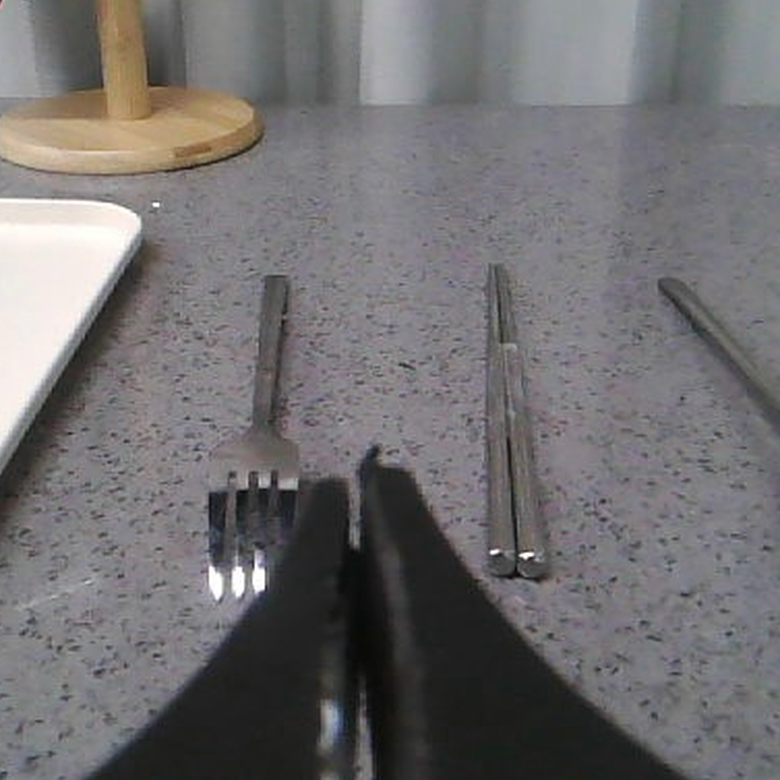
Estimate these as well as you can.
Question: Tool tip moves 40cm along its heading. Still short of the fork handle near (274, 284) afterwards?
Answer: No

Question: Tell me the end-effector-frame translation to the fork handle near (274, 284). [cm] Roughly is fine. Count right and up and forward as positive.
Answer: (-3, -7, 27)

